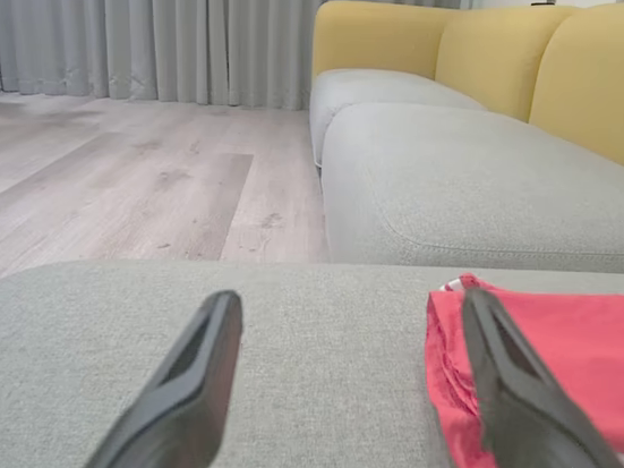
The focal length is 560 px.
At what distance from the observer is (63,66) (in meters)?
3.60

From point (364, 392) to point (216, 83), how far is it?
3587 millimetres

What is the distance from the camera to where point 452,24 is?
259.4 cm

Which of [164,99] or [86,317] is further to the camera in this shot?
[164,99]

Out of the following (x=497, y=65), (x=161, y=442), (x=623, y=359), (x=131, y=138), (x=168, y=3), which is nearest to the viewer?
(x=161, y=442)

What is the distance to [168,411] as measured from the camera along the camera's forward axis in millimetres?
77

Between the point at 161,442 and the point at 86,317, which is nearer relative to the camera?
the point at 161,442

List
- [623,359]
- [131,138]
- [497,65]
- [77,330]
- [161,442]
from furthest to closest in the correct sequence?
[131,138], [497,65], [77,330], [623,359], [161,442]

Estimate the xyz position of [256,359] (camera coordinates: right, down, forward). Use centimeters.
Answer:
(-3.2, 7.3, 32.1)

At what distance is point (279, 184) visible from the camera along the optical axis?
204.8cm

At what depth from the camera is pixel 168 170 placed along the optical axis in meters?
2.13

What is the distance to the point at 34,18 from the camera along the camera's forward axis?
3.50 metres

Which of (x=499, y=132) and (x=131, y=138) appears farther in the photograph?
(x=131, y=138)

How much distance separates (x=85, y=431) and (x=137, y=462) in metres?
0.22

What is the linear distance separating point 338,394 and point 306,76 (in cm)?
355.2

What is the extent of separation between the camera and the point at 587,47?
1355 mm

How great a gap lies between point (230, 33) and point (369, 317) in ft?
11.46

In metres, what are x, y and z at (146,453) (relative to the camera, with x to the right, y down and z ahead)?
(-0.021, 0.028, 0.071)

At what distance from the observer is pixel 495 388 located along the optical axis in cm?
7.9

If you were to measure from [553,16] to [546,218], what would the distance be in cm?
120.2

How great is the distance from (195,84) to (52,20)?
2.962ft

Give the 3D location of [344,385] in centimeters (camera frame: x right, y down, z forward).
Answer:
(1.8, 8.3, 29.8)

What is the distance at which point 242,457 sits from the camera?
249 mm
